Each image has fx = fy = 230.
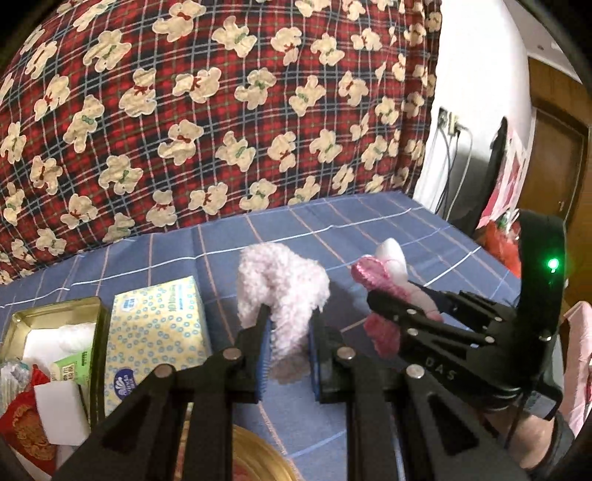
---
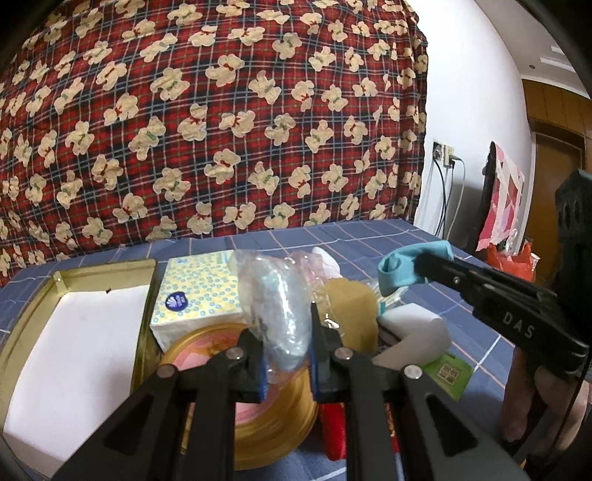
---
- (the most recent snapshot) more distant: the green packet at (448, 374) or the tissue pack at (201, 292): The tissue pack.
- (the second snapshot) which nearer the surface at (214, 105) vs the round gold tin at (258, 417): The round gold tin at (258, 417).
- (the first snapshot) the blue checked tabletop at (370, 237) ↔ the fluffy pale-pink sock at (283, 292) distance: 31.1 cm.
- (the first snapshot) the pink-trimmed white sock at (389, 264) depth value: 18.1 cm.
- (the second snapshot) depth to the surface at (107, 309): 21.9 cm.
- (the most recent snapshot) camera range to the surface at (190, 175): 40.0 cm.
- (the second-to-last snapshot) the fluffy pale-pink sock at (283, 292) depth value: 11.0 cm.
